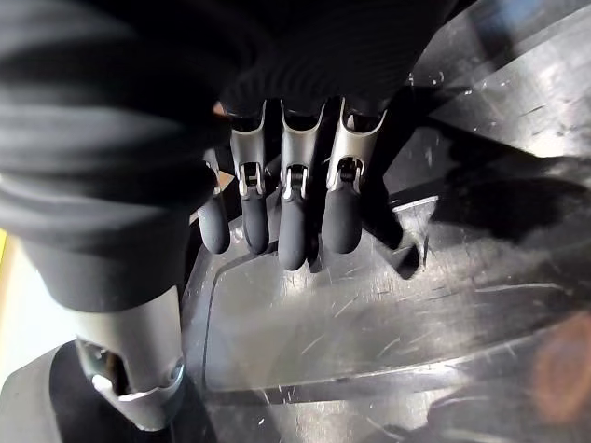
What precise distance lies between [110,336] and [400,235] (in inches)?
3.74

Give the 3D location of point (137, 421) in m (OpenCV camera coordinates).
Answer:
(-0.049, 0.062, 0.087)

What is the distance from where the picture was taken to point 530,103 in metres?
0.095

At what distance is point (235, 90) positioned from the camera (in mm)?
75

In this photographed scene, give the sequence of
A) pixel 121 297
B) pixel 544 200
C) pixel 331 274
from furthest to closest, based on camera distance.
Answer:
pixel 331 274, pixel 544 200, pixel 121 297

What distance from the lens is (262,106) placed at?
11.2 cm

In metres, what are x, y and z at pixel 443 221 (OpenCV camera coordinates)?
(0.049, 0.000, 0.102)

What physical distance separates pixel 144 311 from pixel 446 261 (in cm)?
9.1

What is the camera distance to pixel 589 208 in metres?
0.081

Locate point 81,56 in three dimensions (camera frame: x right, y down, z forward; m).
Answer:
(-0.029, -0.023, 0.040)

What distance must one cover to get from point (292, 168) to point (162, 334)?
8.4 cm

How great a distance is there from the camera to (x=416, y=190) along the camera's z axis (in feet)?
0.359

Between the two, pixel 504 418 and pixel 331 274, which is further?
pixel 331 274

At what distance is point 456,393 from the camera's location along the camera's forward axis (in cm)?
8.7

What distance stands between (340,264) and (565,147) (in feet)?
0.253

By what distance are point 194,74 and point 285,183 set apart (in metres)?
0.083

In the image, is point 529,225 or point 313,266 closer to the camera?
point 529,225

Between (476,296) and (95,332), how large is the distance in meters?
0.105

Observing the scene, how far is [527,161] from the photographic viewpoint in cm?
9.2

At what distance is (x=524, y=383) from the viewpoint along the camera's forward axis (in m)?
0.079

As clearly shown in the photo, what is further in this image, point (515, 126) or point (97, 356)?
point (515, 126)

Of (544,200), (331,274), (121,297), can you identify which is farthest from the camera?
(331,274)

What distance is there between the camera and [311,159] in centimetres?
12.7
